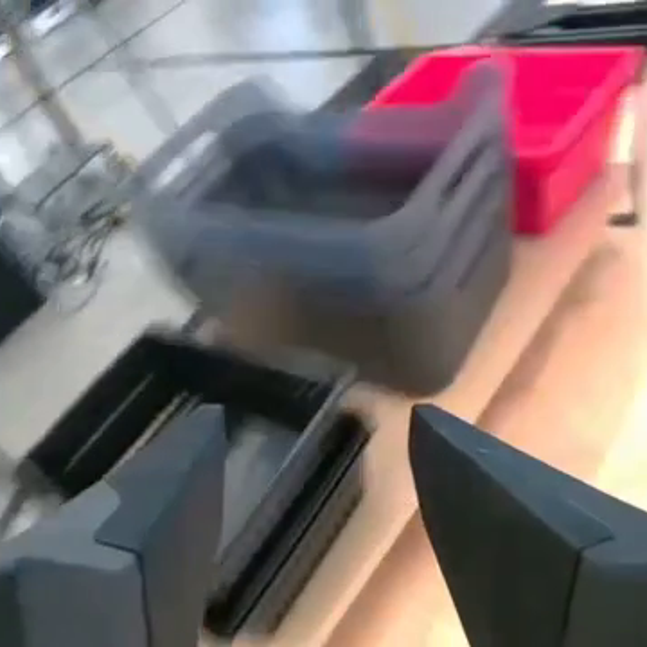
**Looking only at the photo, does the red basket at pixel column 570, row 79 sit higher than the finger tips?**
Yes.

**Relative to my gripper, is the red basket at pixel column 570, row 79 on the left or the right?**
Pretty sure it's right.

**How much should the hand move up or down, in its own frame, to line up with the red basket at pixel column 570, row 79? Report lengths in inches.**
Shift 3.2 in up.

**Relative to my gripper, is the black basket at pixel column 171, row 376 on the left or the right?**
Pretty sure it's left.

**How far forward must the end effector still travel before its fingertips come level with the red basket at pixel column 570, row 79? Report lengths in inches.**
Still 12.8 in.

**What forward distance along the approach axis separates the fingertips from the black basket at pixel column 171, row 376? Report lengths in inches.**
I'd say 9.7 in.

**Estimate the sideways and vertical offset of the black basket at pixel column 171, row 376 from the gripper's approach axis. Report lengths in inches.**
It's 2.8 in left and 4.0 in down.

